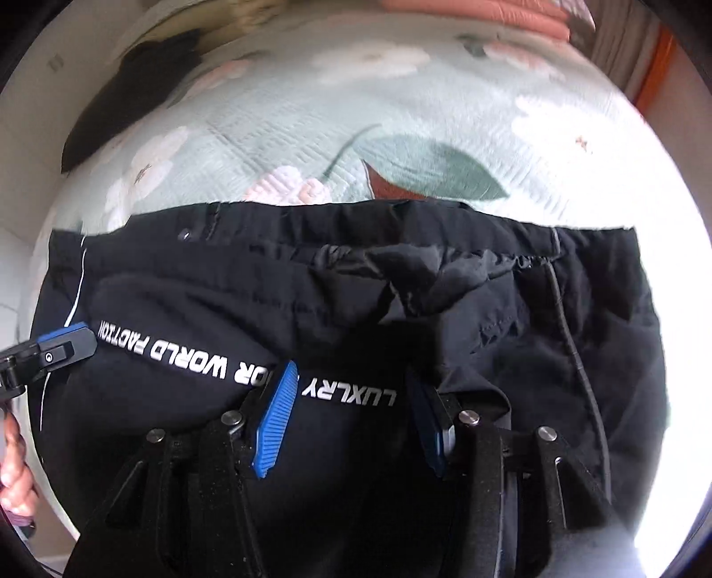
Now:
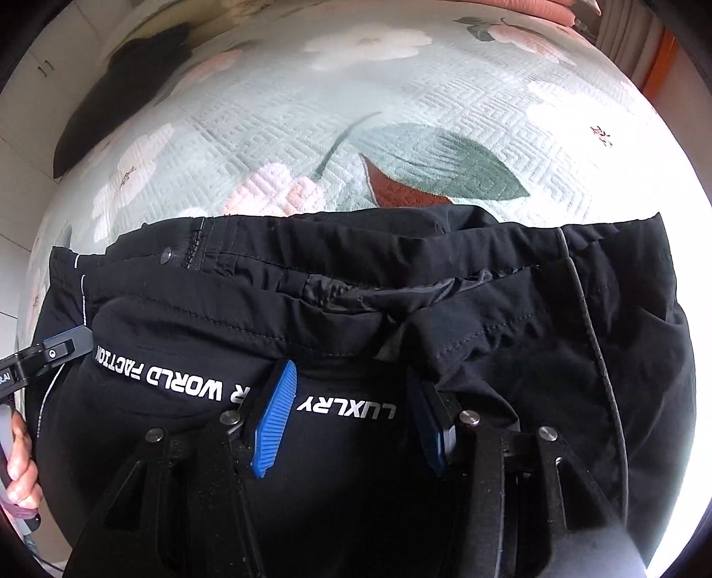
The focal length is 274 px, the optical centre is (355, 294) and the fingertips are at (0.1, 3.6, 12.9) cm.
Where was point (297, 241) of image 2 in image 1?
[307, 220]
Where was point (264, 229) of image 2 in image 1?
[278, 214]
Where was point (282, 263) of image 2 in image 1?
[293, 241]
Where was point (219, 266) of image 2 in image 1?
[234, 244]
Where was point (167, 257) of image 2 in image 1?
[184, 237]
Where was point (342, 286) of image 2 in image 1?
[348, 250]
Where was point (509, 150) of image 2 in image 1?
[493, 159]
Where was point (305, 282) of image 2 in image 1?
[314, 253]
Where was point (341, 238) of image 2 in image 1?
[347, 215]
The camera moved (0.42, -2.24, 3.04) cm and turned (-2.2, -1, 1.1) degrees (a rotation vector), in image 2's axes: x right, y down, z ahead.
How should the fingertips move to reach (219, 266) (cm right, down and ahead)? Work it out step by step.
In image 1: (234, 244)
Lens distortion: too large to triangulate
Depth ≈ 14.2 cm
Right of the camera ≈ -7.8 cm
Down from the camera ≈ -1.6 cm
From the fingertips = (right, down, depth) - fingertips = (-7.8, -1.6, 14.2) - (0.1, 3.6, 12.9) = (-7.9, -5.2, 1.3) cm
Between the fingers? no
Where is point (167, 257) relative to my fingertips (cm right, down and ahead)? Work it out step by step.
In image 1: (184, 237)
Lens distortion: too large to triangulate
Depth ≈ 14.2 cm
Right of the camera ≈ -11.8 cm
Down from the camera ≈ -2.3 cm
From the fingertips = (right, down, depth) - fingertips = (-11.8, -2.3, 14.2) - (0.1, 3.6, 12.9) = (-11.9, -5.9, 1.3) cm
Between the fingers? no
